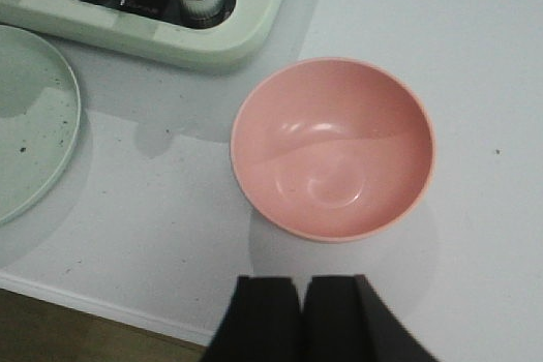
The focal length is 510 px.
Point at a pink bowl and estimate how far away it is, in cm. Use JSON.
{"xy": [333, 137], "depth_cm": 39.0}
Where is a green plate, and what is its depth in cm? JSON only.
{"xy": [23, 107], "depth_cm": 40.7}
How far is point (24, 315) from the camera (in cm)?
113.4
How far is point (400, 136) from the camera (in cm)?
37.2
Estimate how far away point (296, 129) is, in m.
0.382
